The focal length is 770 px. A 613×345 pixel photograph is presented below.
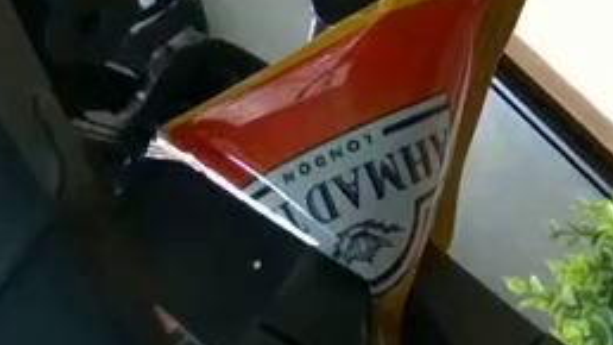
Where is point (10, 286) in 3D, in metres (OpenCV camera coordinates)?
(-0.032, 0.012, 0.086)

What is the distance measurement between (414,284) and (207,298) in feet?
0.21

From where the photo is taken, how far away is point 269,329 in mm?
76

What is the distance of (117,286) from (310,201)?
0.02 metres

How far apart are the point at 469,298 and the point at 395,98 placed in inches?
0.96

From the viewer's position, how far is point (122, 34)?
0.522 ft

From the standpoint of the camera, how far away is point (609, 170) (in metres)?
0.50

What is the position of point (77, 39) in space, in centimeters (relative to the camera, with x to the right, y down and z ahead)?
(-4.5, -2.6, 15.0)

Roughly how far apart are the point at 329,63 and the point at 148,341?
0.04 meters

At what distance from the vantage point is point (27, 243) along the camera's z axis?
0.09 m

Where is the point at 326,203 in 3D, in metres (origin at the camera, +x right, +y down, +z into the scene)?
(0.002, 0.003, 0.089)

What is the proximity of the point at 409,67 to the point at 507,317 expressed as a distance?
31 mm

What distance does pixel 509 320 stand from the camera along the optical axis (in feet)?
0.26

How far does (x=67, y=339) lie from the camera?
0.08m

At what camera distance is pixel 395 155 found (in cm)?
8.9

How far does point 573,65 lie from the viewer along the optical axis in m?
0.48

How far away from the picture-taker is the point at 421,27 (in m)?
0.09
